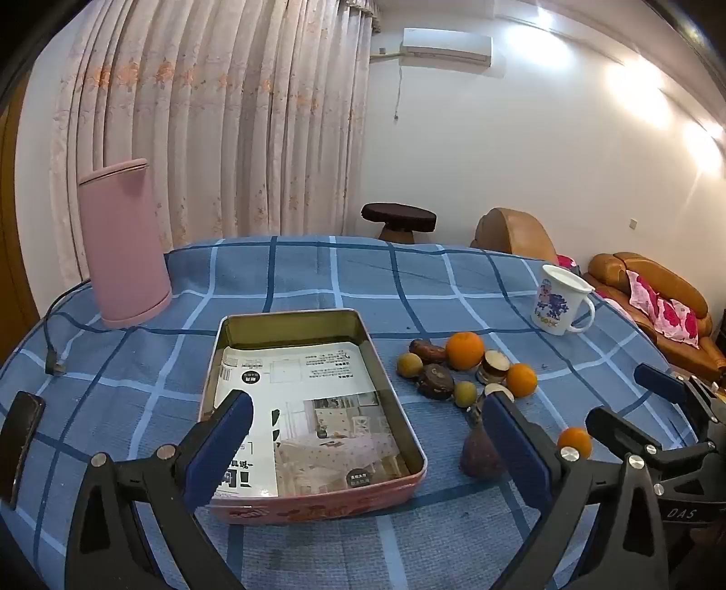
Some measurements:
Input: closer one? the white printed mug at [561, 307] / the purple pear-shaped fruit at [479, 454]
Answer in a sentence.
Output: Comparing the white printed mug at [561, 307] with the purple pear-shaped fruit at [479, 454], the nearer to the camera is the purple pear-shaped fruit.
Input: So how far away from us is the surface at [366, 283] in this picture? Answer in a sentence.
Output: In camera coordinates, the surface at [366, 283] has a depth of 44.6 centimetres.
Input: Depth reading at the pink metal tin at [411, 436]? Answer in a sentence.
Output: The pink metal tin at [411, 436] appears at a camera distance of 17.3 centimetres.
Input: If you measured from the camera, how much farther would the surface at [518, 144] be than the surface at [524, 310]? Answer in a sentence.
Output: The surface at [518, 144] is farther from the camera than the surface at [524, 310] by 141.5 centimetres.
